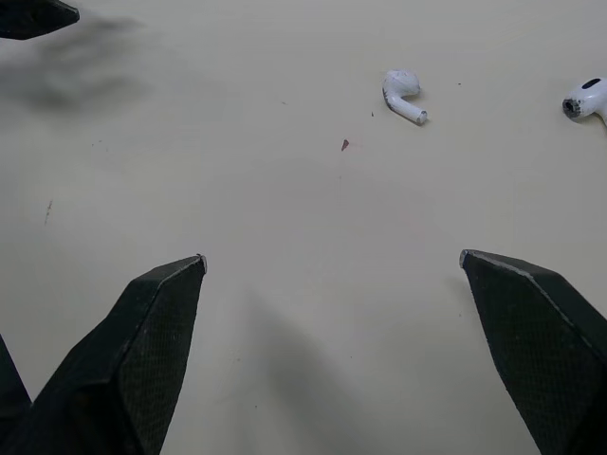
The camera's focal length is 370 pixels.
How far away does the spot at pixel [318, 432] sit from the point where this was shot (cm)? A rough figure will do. It's 11 centimetres away.
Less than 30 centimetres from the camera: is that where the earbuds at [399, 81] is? Yes
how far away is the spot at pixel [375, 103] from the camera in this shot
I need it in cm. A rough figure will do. Looks like 19 centimetres.
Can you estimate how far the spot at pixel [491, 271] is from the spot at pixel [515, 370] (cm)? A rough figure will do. They're about 2 centimetres apart.
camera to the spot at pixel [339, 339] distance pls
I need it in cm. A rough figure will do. Close to 12 centimetres.
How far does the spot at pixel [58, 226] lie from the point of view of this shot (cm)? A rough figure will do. That's 18 centimetres.
